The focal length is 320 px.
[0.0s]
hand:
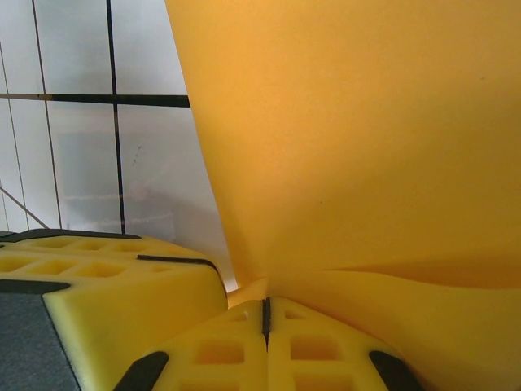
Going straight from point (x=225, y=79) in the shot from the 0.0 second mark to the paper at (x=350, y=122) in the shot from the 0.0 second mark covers 4.2 cm.
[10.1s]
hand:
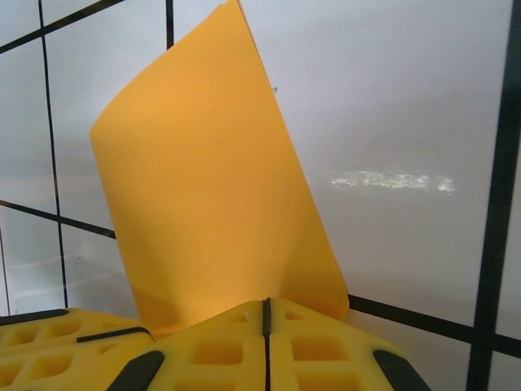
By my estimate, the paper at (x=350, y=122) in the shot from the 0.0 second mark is 6.9 cm from the camera.
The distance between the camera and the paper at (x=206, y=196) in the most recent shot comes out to 11.2 cm.
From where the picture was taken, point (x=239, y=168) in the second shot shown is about 10.2 cm away.
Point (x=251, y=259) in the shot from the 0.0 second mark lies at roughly 9.7 cm from the camera.
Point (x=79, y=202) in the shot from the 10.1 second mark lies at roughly 16.5 cm from the camera.
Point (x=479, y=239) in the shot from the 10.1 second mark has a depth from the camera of 6.8 cm.
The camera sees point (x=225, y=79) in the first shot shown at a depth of 9.3 cm.
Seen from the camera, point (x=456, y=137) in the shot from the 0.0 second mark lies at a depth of 5.6 cm.
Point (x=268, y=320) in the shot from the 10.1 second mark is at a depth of 7.6 cm.
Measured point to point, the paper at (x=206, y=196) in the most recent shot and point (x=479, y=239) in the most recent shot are 7.9 cm apart.
